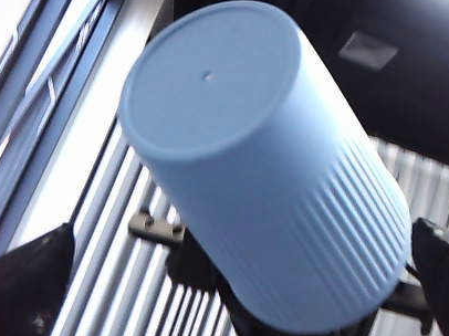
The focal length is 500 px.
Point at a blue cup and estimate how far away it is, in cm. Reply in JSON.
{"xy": [237, 117], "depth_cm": 16.4}
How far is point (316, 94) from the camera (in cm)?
17.1
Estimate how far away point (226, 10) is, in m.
0.196
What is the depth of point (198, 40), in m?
0.194
